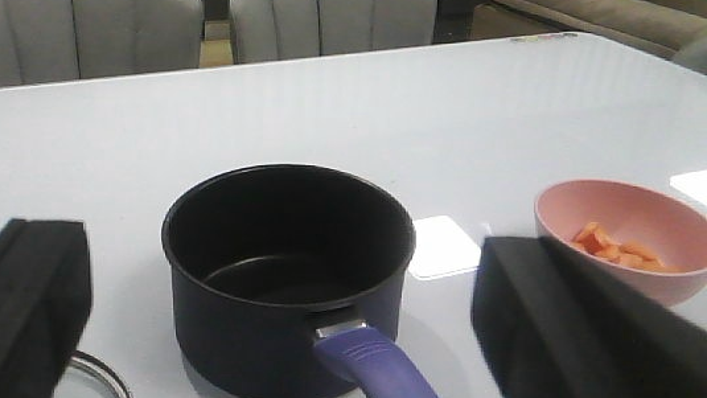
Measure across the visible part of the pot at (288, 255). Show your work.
Real span ≈ 13.8 cm
Opposite edges: (193, 367), (400, 305)
Span in the image = √((400 - 193)² + (367 - 305)²) = 216 px
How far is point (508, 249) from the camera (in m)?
0.10
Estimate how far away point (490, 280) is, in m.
0.10
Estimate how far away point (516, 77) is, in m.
0.97
